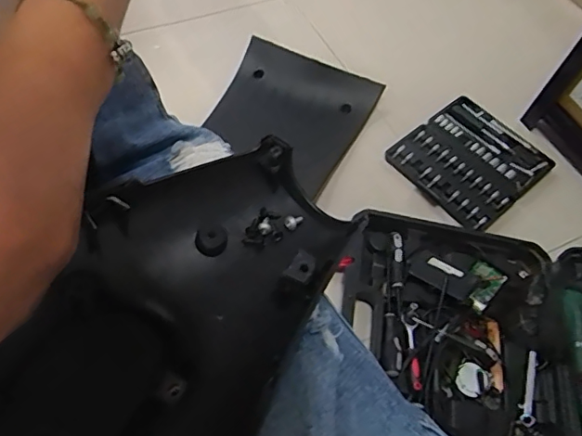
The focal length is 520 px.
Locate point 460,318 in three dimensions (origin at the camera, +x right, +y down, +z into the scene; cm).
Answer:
(25.9, 15.5, 82.1)

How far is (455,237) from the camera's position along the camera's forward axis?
92.0cm

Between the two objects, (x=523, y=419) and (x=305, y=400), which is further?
(x=523, y=419)

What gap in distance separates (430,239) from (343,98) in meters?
0.34

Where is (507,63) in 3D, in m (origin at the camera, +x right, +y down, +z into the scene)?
(0.611, -0.439, 1.528)

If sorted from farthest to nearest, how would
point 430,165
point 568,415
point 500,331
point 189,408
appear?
1. point 430,165
2. point 500,331
3. point 568,415
4. point 189,408

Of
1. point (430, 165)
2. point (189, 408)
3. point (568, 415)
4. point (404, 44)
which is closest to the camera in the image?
point (189, 408)

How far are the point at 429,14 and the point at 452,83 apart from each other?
225 mm

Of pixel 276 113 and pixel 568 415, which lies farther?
pixel 276 113

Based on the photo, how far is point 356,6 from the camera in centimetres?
180.2

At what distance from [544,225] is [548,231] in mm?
13

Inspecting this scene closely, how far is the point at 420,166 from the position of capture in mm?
1016

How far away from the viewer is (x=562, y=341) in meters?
0.80

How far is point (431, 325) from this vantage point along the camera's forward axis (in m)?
0.81

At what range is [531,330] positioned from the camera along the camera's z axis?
0.88 m

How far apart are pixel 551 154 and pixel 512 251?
27.9 centimetres

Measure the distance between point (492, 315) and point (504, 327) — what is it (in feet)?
0.08

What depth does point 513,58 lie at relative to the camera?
150.7 cm

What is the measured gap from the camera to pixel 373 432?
25.8 centimetres

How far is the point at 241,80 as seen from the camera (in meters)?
1.10

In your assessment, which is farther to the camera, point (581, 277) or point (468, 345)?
point (581, 277)

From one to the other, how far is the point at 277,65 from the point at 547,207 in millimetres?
625

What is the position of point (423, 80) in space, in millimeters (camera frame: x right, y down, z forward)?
(420, -439, 1694)
